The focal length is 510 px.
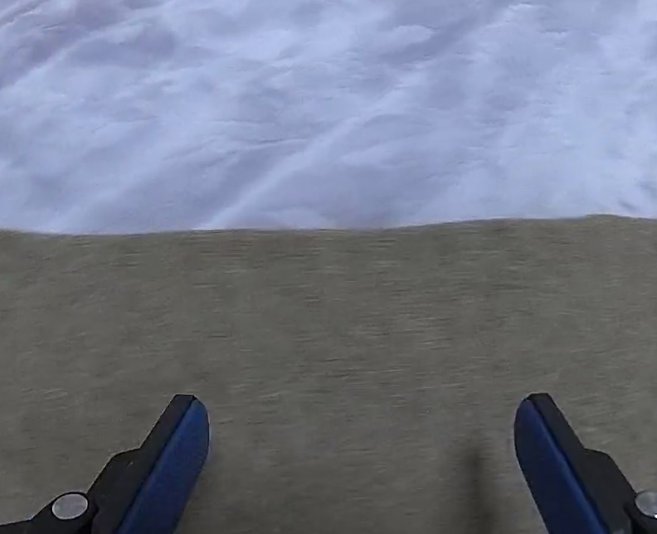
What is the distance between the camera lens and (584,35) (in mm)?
232

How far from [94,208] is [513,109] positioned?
0.581 feet

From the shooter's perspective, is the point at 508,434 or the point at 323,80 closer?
the point at 508,434

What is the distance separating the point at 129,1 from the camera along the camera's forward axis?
0.27 m

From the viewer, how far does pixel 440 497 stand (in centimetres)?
12.8

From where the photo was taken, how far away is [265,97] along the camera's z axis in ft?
0.71

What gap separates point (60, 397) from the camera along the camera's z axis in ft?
0.47

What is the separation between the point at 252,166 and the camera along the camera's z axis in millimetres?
193

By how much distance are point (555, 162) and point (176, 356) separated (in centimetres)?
16.0

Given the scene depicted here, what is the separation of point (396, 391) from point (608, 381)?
0.07 metres

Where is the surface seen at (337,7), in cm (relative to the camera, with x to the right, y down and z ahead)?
(0.3, -14.6, 26.0)

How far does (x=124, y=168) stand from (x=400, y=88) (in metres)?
0.12

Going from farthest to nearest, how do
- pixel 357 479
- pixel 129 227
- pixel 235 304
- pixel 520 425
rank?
1. pixel 129 227
2. pixel 235 304
3. pixel 357 479
4. pixel 520 425

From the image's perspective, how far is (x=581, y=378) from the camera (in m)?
0.14

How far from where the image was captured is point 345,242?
16.7 cm

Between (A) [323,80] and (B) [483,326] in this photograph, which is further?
(A) [323,80]

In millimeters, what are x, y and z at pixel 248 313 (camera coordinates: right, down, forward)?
(-24, 14, 154)
